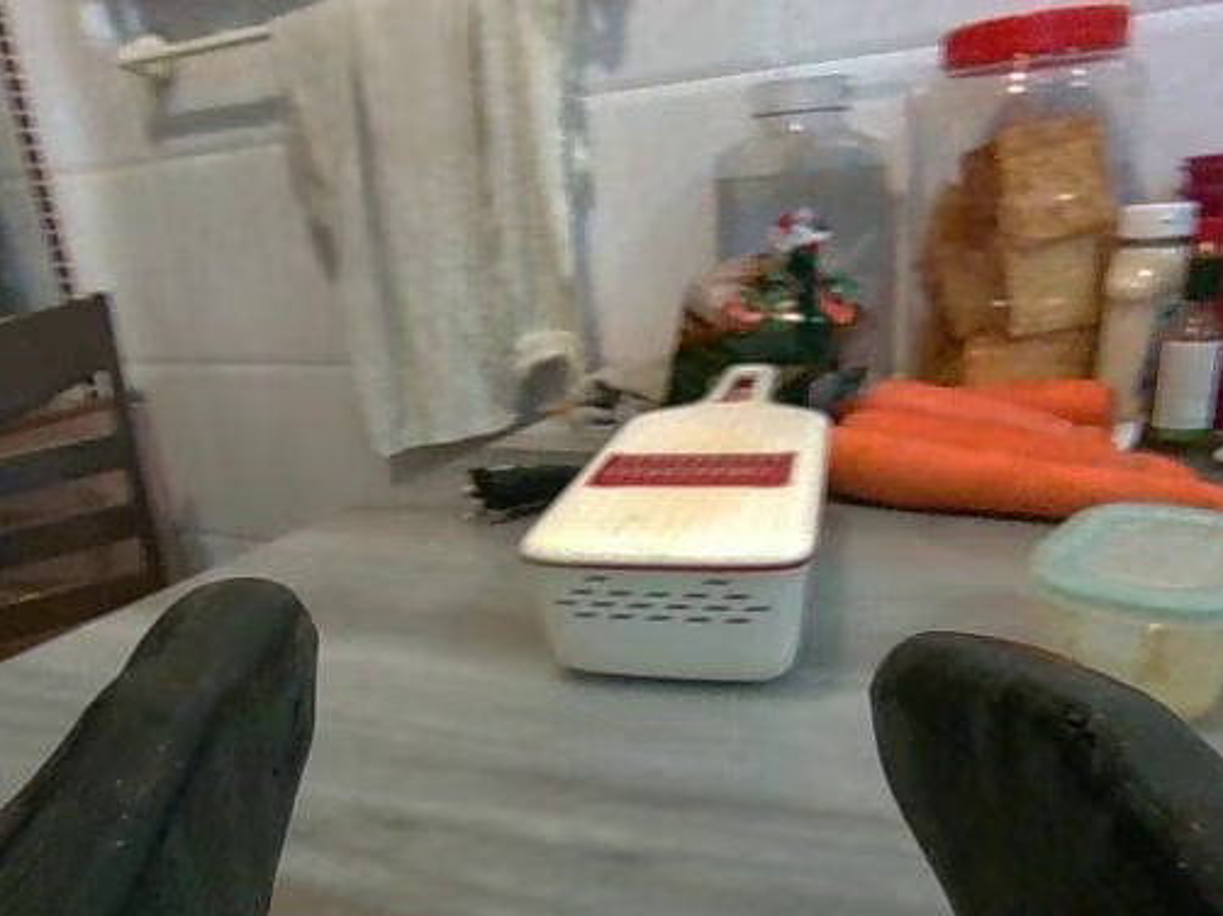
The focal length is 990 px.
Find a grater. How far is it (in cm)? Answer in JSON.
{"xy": [690, 539], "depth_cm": 33.9}
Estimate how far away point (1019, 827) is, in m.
0.078
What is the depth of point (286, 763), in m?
0.093
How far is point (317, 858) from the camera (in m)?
0.278
